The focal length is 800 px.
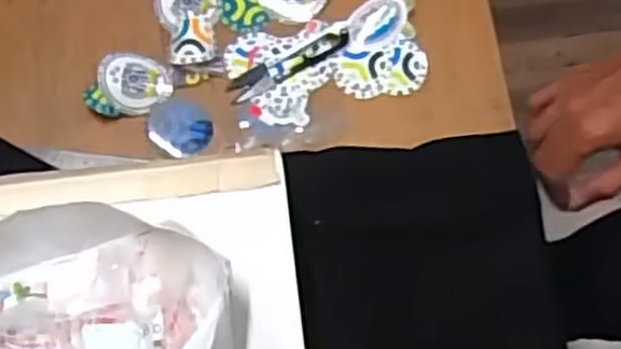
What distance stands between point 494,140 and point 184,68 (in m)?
0.281

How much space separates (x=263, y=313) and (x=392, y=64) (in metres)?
0.319

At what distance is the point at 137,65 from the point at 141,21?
0.053 m

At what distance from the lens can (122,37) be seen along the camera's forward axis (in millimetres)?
749

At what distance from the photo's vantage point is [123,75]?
0.719 metres

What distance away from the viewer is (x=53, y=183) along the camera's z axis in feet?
1.735

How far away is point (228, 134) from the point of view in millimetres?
718

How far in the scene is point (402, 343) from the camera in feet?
2.447

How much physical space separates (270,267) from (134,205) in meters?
0.097

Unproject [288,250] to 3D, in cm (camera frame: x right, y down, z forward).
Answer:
(-1.4, 5.0, 51.4)

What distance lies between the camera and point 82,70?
0.734m

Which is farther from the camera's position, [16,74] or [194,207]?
[16,74]

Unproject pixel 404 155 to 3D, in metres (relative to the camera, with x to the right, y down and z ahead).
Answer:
(0.079, -0.015, 0.676)

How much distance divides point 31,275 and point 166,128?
23.8 centimetres

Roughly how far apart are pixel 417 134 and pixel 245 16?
0.639 ft

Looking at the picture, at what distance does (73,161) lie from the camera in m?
0.706

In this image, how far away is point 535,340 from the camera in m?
0.748

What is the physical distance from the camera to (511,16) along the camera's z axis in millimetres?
1600

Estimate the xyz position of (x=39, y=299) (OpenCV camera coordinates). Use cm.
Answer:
(-16.7, 7.8, 49.2)
